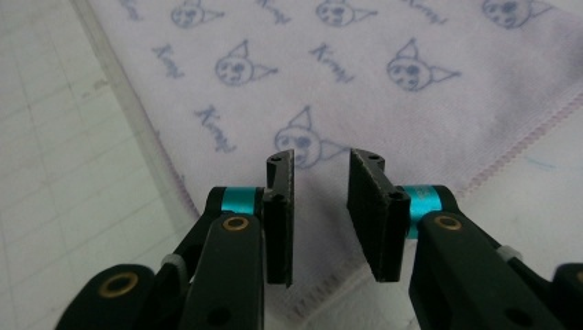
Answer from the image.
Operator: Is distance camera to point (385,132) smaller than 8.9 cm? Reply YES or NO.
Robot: NO.
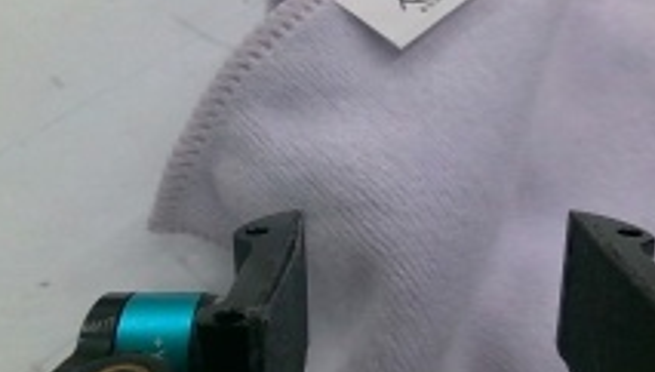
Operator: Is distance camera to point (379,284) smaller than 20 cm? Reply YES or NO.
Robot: YES.
